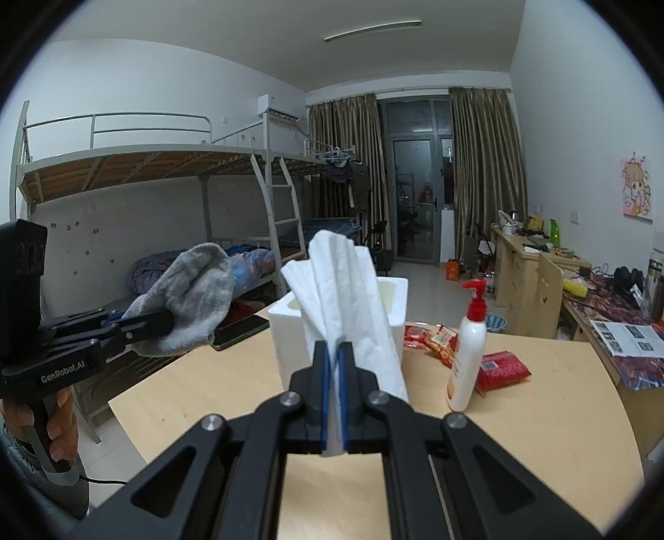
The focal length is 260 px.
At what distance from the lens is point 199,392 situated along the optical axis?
382 millimetres

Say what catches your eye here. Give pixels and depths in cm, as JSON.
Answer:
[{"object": "sock", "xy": [186, 303], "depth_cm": 16.5}, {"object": "white lotion pump bottle", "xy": [469, 349], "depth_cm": 28.4}, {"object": "folded white tissue", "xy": [345, 287], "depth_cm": 13.0}]

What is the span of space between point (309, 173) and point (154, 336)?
3.68 metres

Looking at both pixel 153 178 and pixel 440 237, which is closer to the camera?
pixel 153 178

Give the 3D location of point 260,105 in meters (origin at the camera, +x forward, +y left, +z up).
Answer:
(2.746, 0.978, 2.409)

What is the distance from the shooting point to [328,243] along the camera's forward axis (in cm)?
14.0

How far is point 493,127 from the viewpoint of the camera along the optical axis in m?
2.47

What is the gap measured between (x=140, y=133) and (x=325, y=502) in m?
2.87

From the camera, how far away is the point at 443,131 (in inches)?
117.54

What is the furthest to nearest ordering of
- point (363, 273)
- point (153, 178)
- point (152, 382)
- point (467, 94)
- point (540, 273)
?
point (467, 94), point (153, 178), point (540, 273), point (152, 382), point (363, 273)

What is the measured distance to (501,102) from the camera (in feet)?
7.37

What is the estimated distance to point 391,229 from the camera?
12.382 ft

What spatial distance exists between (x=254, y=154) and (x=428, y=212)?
2693 millimetres

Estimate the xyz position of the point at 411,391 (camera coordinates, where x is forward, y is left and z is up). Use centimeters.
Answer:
(37.5, -12.8, -17.7)

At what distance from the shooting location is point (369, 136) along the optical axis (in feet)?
10.95

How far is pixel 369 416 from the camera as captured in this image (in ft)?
0.24

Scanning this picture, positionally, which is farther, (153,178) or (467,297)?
(467,297)

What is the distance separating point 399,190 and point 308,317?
389.5cm
